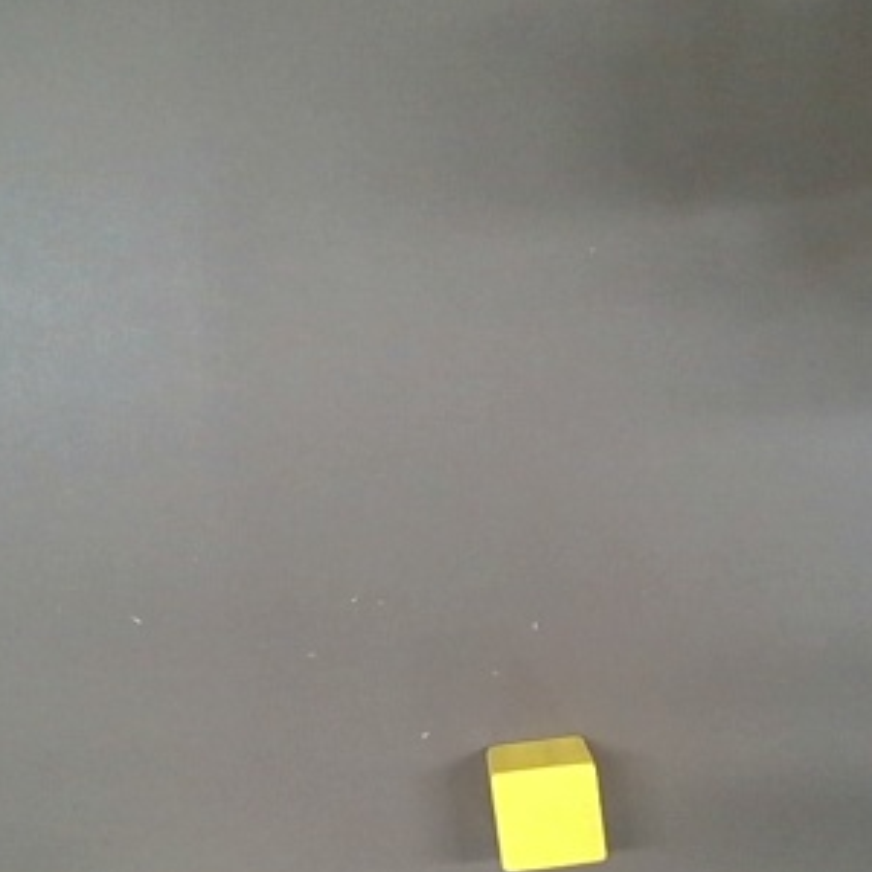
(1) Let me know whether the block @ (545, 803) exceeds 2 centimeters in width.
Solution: Yep
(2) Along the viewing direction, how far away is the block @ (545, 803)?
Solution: 52.4 centimeters
